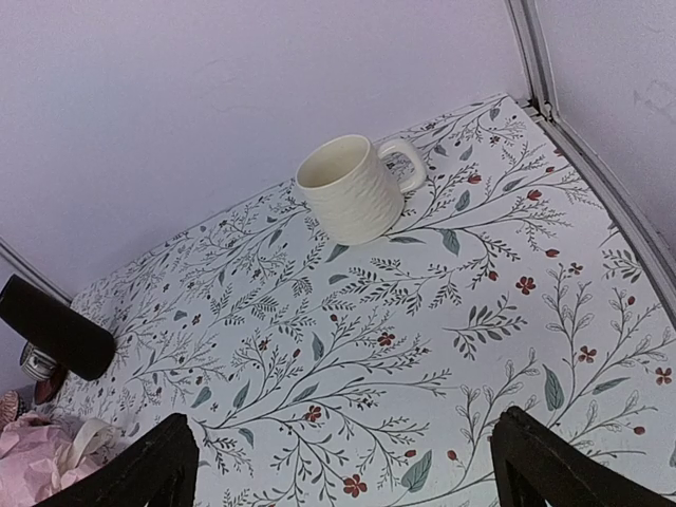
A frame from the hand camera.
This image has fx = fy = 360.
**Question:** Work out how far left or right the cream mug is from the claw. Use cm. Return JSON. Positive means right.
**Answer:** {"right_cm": 1.3}

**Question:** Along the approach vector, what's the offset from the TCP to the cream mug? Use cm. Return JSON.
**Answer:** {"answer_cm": 27.4}

